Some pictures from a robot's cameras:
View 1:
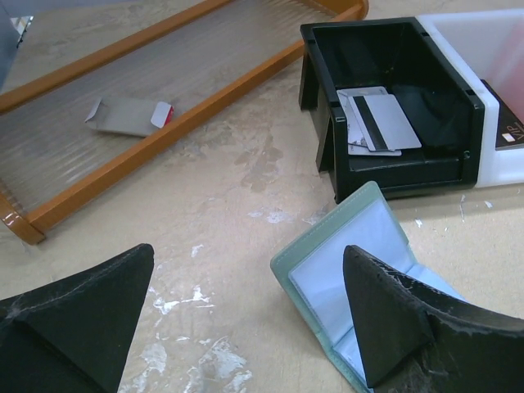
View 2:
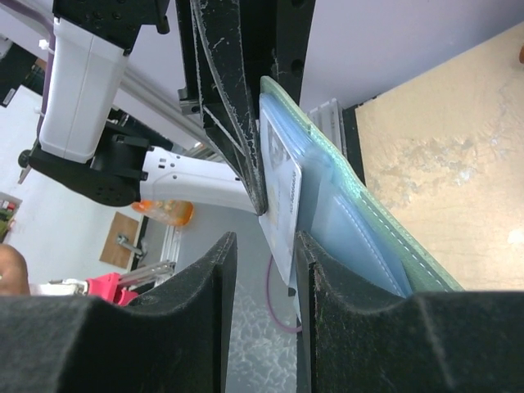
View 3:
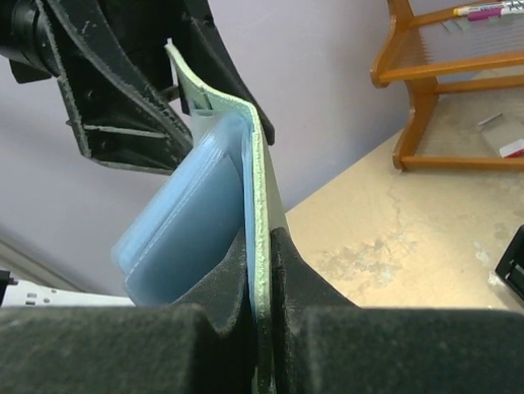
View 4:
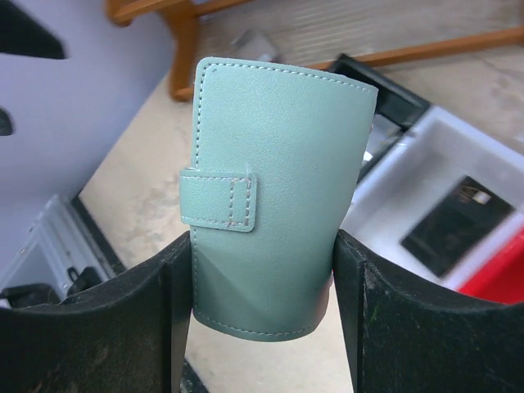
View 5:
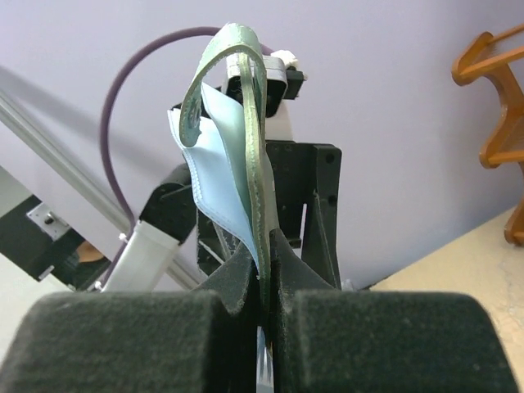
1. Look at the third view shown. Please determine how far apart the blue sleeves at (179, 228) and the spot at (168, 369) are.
~8.4cm
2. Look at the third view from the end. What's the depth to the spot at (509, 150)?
~53.0cm
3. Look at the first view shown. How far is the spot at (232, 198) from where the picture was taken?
~29.1cm
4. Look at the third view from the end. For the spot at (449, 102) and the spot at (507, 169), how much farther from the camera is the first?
~15.1cm
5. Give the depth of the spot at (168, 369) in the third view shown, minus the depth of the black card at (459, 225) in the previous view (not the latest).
-29.9cm
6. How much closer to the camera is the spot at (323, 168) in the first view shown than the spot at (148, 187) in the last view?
38.9cm
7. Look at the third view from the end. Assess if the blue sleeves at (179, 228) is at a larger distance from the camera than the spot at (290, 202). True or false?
False
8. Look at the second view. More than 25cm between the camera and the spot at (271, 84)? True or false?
False
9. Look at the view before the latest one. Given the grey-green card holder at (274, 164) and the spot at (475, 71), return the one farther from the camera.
The spot at (475, 71)
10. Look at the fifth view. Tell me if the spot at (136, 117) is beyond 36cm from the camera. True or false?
True
